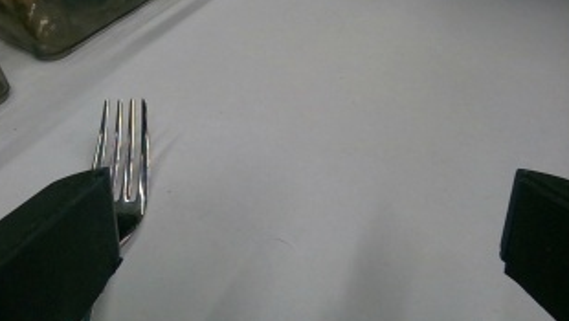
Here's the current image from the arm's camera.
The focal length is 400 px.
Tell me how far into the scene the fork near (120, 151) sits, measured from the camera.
16.8 cm.
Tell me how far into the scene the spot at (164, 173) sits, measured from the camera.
16.6 cm.
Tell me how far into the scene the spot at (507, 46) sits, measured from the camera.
26.5 cm.
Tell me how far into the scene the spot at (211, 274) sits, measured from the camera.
14.0 cm.
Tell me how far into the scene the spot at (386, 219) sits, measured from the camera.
16.4 cm.
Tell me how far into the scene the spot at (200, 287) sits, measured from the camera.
13.7 cm.
